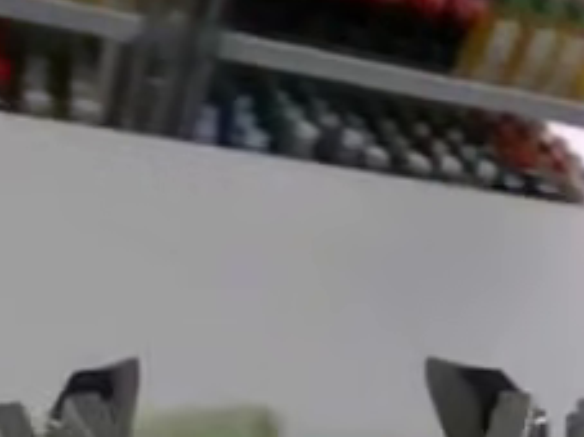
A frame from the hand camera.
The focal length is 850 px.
What's the camera depth reading for pixel (297, 114)?
About 53.7 in.

What's the camera depth reading for pixel (178, 271)?
About 20.2 in.

What's the camera depth reading for pixel (425, 212)?
About 27.8 in.

What's the camera depth reading for pixel (83, 104)?
About 46.6 in.

What's the camera depth reading for pixel (376, 83)?
About 51.1 in.

